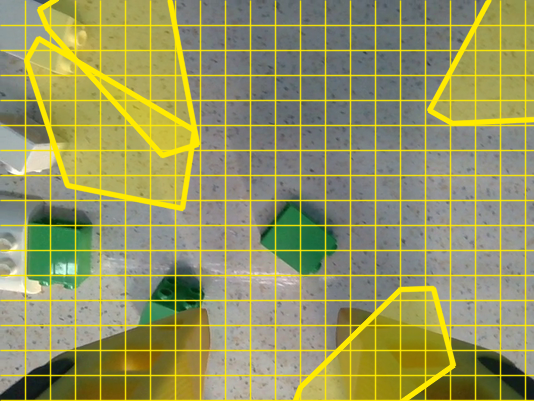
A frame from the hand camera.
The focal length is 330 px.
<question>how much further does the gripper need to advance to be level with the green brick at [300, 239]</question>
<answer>106 mm</answer>
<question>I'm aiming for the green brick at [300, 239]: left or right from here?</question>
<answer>right</answer>
